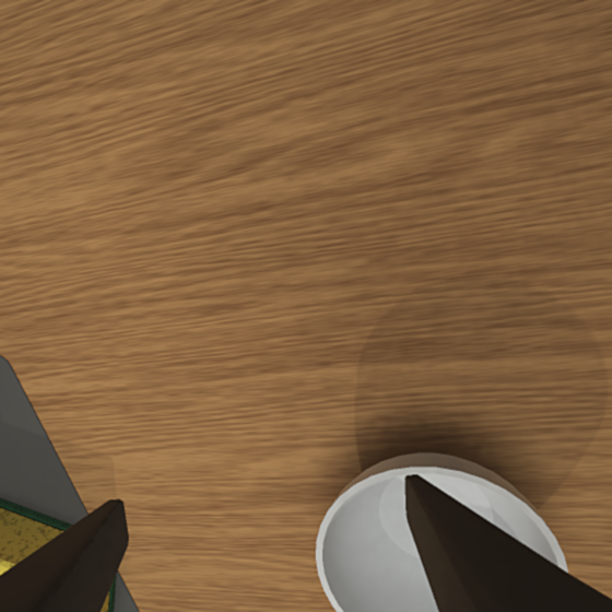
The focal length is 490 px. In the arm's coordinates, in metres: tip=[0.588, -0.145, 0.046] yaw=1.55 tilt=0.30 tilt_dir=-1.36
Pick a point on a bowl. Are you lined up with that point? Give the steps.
Bowl: pixel (381, 541)
Spot straight below the gripper: (354, 332)
Offset right in the picture ≈ 0.011 m
Offset up in the picture ≈ -0.111 m
Picture right, in the arm's axes = (cos(yaw), sin(yaw)) = (cos(1.55), sin(1.55)) = (0.021, 1.000)
Picture up, in the arm's axes = (-sin(yaw), cos(yaw)) = (-1.000, 0.021)
Move = offset right * picture right + offset up * picture up = 0.011 * (0.021, 1.000) + (-0.111) * (-1.000, 0.021) = (0.111, 0.009) m
New position = tip + move = (0.588, -0.145) + (0.111, 0.009) = (0.699, -0.136) m
Length of the move = sqrt(0.111^2 + 0.009^2) = 0.111 m
Lined up (within 0.02 m)? 0.111 >= 0.02, so no
